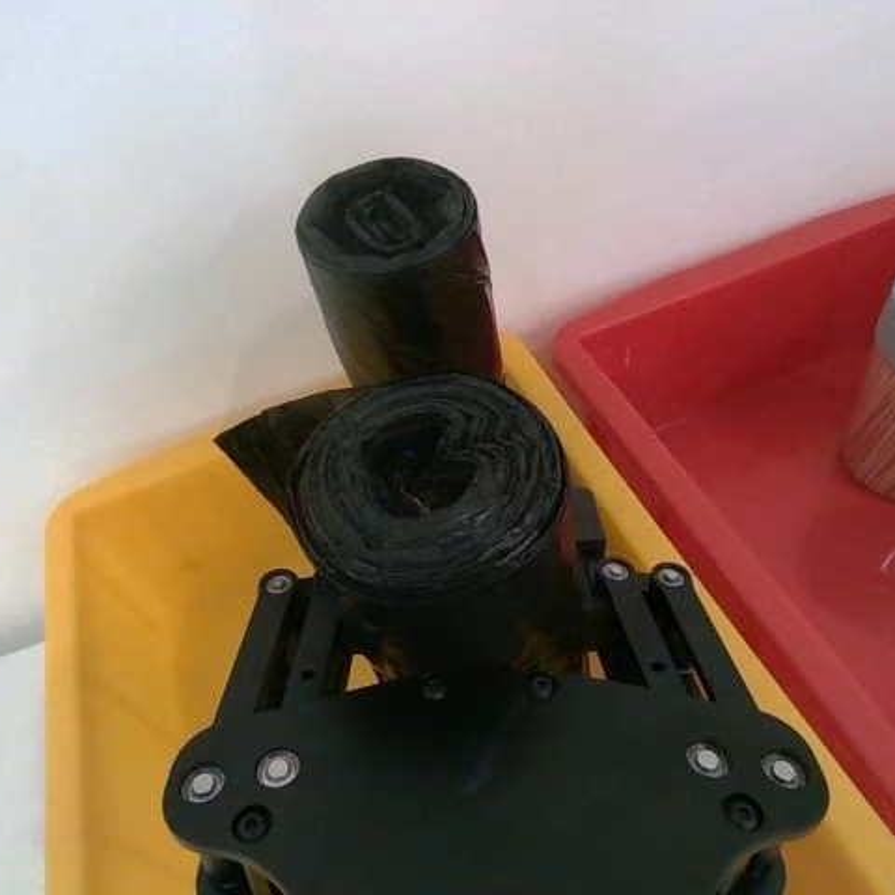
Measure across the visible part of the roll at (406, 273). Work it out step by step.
Physical size ≈ 4.1 cm
Opposite edges: (314, 285), (488, 263)
Size in the image = √((488 - 314)² + (285 - 263)²) = 175 px
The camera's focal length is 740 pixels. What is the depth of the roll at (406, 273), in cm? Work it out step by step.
Distance = focal length × physical size / size in the image = 740 × 4.1 / 175 = 17.3 cm
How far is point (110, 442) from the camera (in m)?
0.270
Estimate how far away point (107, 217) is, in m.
0.215
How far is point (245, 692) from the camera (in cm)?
13.0
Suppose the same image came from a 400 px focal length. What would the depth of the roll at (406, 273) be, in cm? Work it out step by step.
Distance = focal length × physical size / size in the image = 400 × 4.1 / 175 = 9.4 cm
